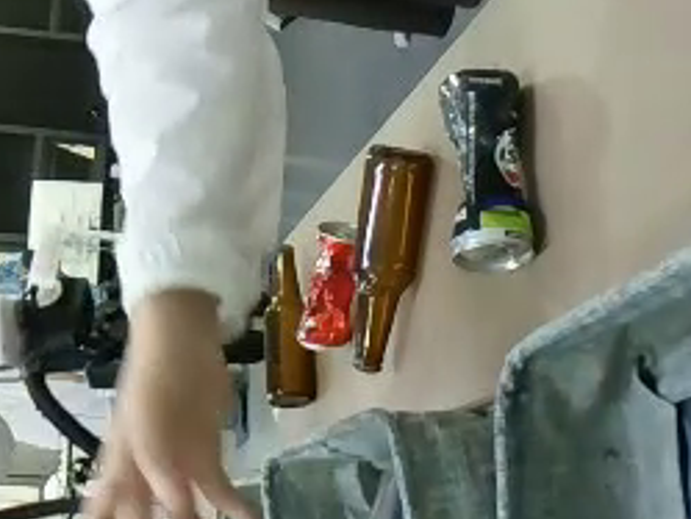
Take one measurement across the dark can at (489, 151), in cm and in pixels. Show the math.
Physical span ~ 13.1 cm
Edges: (484, 71), (498, 271)
Span in pixels = sqrt((498 - 484)**2 + (271 - 71)**2) = 200 px
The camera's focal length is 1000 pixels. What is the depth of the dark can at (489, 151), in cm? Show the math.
Distance from the camera = focal length * physical span / span in pixels = 1000 * 13.1 / 200 = 65.5 cm
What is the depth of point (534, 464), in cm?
48.0
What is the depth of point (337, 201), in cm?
108.4
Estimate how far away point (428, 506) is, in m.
0.552
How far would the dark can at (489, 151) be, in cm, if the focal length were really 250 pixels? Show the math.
Distance from the camera = focal length * physical span / span in pixels = 250 * 13.1 / 200 = 16.4 cm
